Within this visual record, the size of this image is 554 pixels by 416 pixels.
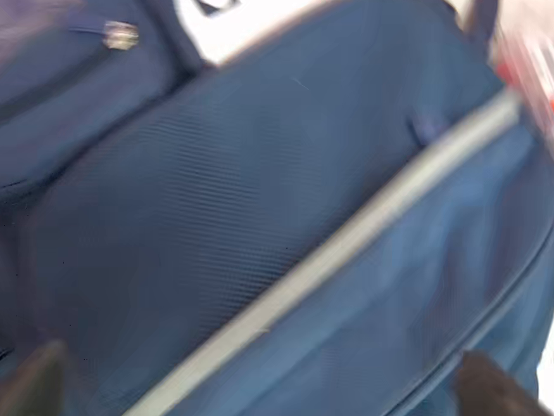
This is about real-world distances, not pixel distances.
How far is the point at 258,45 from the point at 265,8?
0.03 meters

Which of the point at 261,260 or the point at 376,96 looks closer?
the point at 261,260

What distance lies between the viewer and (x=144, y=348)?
0.18 m

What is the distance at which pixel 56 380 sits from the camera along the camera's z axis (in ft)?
0.33

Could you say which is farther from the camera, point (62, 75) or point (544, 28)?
point (544, 28)

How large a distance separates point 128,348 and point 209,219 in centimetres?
5.8

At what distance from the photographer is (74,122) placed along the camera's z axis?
204 mm

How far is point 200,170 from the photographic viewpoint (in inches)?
7.84

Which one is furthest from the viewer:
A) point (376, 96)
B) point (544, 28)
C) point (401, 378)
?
point (544, 28)

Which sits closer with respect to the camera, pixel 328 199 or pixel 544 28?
pixel 328 199

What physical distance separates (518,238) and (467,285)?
0.04 metres

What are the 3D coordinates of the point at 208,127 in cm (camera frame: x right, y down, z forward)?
(-3.4, -3.8, 20.3)

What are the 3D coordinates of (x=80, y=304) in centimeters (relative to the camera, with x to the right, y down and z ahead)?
(-8.0, 3.5, 17.9)

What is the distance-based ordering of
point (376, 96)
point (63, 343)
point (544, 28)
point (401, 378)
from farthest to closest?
point (544, 28) → point (376, 96) → point (401, 378) → point (63, 343)

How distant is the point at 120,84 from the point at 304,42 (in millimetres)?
101

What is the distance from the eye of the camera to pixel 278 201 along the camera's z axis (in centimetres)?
20.5

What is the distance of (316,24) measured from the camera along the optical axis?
0.23m

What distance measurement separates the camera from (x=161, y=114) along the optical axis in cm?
20.0

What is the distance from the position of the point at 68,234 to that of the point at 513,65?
1.217ft

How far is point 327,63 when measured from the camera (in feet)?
0.73

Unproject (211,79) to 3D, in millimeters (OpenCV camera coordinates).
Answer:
(-34, -62, 208)

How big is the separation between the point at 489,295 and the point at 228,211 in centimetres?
13.1

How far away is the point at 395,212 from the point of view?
0.707 feet
